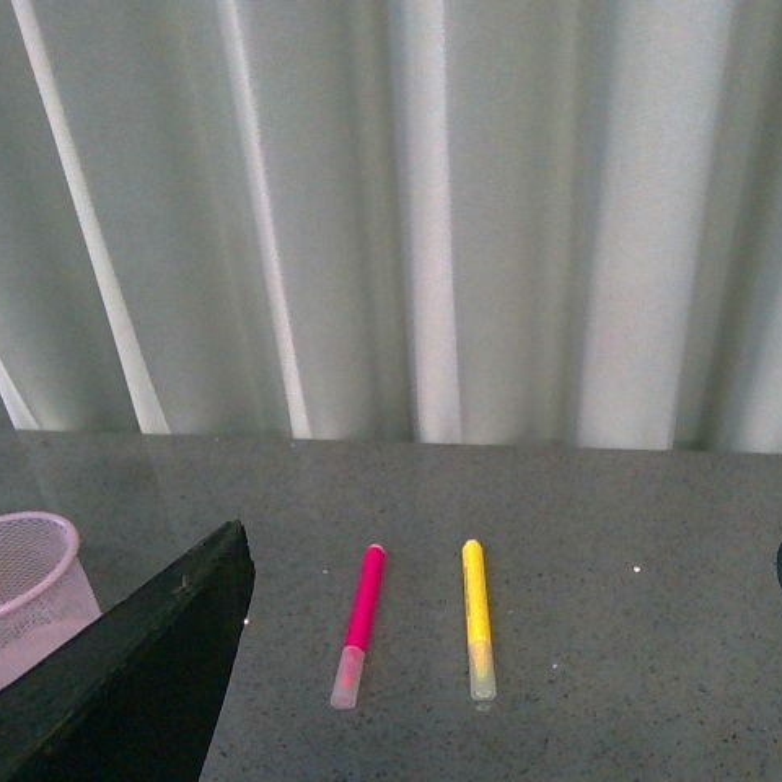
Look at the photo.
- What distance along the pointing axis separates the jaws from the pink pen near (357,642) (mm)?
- ~213 millimetres.
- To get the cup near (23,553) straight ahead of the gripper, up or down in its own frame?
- Down.
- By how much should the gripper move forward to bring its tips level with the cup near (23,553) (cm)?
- ~22.0 centimetres.
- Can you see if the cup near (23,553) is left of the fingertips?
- Yep.
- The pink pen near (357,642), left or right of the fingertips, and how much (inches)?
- 2.8 inches left.
